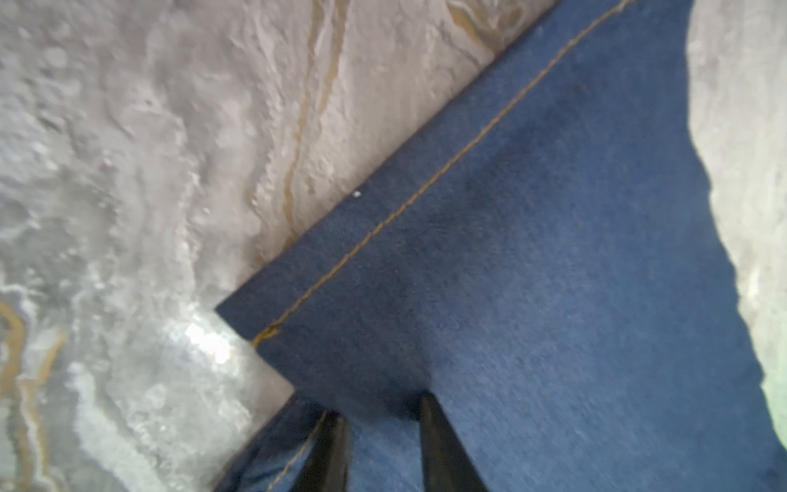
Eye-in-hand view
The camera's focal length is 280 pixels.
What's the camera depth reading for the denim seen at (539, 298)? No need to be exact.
In camera coordinates, the denim seen at (539, 298) has a depth of 4 inches.

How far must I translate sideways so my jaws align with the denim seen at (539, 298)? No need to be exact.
The off-center distance of the denim seen at (539, 298) from the gripper centerline is 2 inches right.

